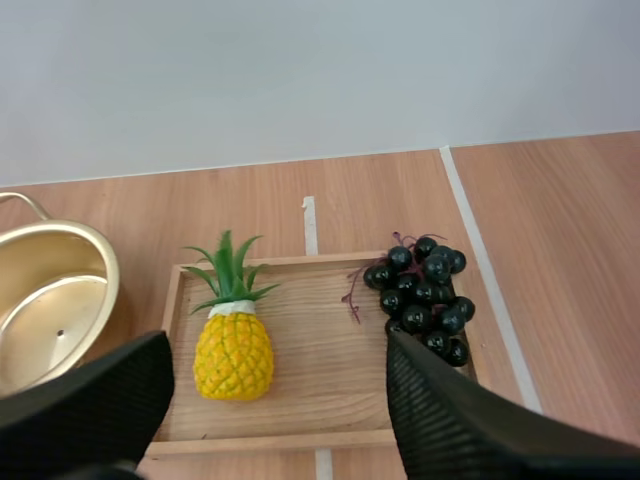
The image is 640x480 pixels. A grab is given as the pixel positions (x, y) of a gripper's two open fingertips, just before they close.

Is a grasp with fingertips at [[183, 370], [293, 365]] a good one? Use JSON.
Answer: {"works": true}

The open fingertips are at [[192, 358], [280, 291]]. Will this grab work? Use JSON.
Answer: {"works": true}

